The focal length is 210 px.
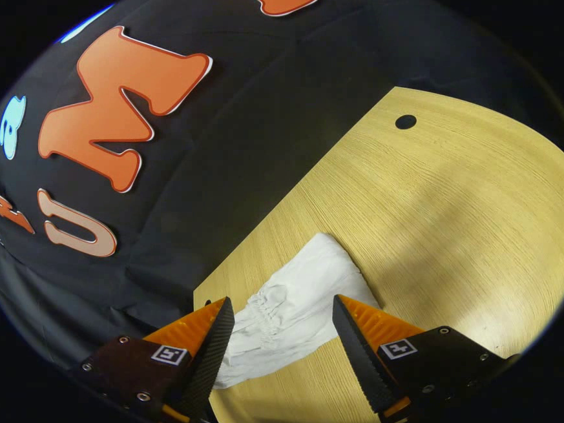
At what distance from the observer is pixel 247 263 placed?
555 mm

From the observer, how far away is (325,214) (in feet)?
1.39

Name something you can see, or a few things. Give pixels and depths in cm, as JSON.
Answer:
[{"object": "trousers", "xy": [291, 300], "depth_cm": 35.2}]

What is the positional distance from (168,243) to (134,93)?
455mm

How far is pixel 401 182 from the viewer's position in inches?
12.38

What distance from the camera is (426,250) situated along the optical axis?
23.7 cm

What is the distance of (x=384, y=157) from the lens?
36.4 centimetres

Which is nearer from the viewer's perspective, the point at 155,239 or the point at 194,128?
the point at 194,128

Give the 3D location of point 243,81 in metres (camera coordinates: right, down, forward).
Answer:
(-0.069, -0.271, 0.304)

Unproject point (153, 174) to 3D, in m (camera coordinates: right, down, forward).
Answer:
(-0.272, -0.089, 0.369)

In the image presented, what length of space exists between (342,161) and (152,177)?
42.8 cm

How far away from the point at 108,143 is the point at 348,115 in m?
0.54

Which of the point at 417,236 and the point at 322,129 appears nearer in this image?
the point at 417,236

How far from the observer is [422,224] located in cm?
25.8

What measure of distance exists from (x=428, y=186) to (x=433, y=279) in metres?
0.17

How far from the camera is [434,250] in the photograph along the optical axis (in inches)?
8.93

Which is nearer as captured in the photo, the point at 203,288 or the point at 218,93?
the point at 218,93

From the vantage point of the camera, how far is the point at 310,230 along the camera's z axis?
43.6cm
